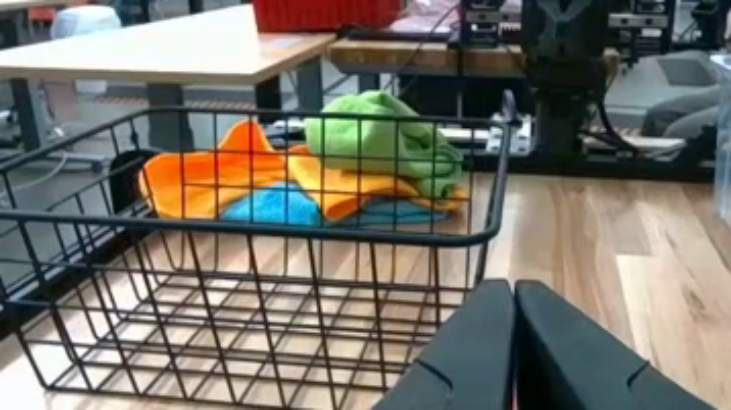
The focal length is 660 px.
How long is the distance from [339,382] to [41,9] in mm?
3465

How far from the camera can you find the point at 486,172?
75.6 centimetres

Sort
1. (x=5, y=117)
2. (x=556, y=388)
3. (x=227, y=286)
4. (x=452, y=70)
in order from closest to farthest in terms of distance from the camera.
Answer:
(x=556, y=388), (x=227, y=286), (x=452, y=70), (x=5, y=117)

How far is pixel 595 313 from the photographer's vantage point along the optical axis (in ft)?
1.501

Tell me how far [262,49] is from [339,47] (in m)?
0.213

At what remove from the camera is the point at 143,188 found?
0.590m

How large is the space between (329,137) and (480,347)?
55.1 centimetres

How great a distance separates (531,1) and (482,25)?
61 mm

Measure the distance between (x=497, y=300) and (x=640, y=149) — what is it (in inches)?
28.40

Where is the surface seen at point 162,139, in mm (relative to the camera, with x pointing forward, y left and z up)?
(1861, 534, 176)

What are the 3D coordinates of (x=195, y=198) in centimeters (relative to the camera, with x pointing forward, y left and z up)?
(61.3, 14.8, 0.6)

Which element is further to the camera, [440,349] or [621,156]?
[621,156]

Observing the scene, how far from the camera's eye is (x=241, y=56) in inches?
67.13

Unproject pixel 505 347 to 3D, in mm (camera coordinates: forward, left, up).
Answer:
(77, -17, -17)

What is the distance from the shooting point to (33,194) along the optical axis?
338.5 centimetres

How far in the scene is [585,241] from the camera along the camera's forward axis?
0.569 metres

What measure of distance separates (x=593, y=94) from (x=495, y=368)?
0.683 m

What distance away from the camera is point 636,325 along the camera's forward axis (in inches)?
17.18

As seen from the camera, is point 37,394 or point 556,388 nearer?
point 556,388

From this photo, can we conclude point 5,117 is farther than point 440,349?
Yes

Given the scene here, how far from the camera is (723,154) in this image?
0.584 meters

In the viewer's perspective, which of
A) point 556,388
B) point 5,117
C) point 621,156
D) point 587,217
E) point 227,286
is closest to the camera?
point 556,388

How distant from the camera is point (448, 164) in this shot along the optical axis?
62.0cm
